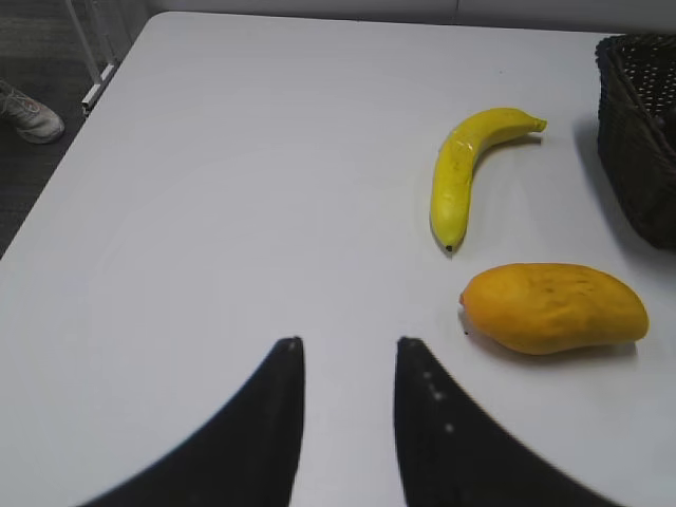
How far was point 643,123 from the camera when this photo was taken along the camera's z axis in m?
0.36

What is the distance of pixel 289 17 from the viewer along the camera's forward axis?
0.63 m

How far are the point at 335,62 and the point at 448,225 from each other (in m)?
0.26

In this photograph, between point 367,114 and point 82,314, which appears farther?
point 367,114

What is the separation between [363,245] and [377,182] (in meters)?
0.07

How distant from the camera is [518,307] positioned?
31.6 centimetres

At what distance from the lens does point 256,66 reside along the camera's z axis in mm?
563

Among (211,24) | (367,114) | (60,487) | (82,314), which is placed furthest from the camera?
(211,24)

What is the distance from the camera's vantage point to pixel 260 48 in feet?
1.91

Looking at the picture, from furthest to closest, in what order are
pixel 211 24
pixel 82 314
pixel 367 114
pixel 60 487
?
1. pixel 211 24
2. pixel 367 114
3. pixel 82 314
4. pixel 60 487

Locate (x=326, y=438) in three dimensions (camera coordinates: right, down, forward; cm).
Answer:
(-0.7, 12.4, 31.9)

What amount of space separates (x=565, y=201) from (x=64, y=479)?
16.19 inches

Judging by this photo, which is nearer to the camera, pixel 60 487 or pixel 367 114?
pixel 60 487

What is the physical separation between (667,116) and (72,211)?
50.9 cm

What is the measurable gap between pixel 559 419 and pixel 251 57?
0.46 metres

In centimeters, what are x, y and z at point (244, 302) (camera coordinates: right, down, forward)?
(-6.8, 4.8, 37.9)

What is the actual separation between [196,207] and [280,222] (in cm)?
7.4

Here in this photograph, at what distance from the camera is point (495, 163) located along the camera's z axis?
464 millimetres

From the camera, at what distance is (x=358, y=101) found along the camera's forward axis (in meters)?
0.52

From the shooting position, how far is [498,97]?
1.723ft

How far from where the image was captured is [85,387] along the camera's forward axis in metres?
0.35

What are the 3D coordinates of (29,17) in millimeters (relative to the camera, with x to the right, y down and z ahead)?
(-1227, -869, 2079)
